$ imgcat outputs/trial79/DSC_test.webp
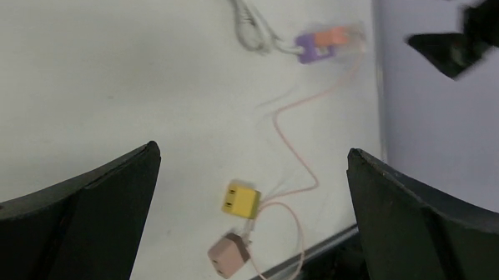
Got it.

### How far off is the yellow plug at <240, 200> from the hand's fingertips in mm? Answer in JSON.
{"answer_mm": 324}

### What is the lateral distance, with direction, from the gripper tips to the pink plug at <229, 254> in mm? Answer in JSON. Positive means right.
{"right_mm": -43}

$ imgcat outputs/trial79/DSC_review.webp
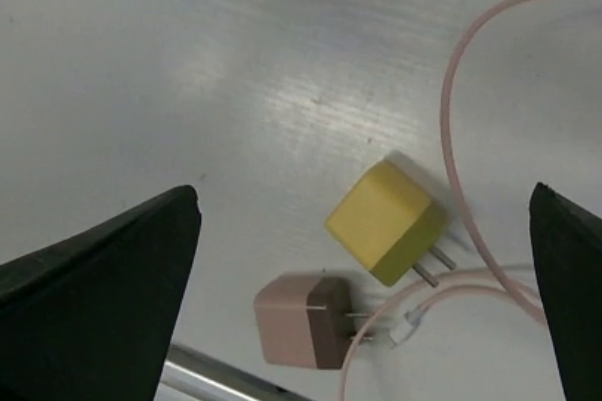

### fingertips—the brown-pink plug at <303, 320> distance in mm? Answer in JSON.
{"answer_mm": 164}

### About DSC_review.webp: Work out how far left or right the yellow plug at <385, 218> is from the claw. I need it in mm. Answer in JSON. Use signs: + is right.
{"right_mm": 7}

